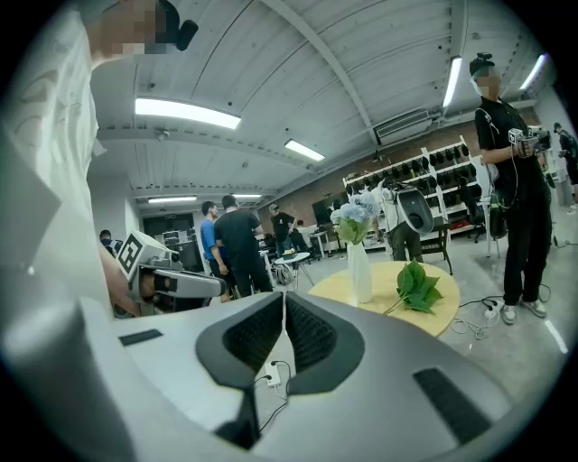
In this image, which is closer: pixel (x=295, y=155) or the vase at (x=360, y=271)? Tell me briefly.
It looks like the vase at (x=360, y=271) is nearer.

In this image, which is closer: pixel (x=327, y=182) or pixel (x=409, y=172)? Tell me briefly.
It looks like pixel (x=409, y=172) is nearer.

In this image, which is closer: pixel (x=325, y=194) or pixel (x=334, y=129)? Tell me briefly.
It looks like pixel (x=334, y=129) is nearer.

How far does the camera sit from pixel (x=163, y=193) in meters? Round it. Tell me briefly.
Maybe 2.7 meters.

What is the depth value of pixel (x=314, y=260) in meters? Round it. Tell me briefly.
Looks like 4.0 meters.

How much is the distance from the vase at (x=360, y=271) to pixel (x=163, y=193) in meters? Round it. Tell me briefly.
Best guess: 4.2 meters.

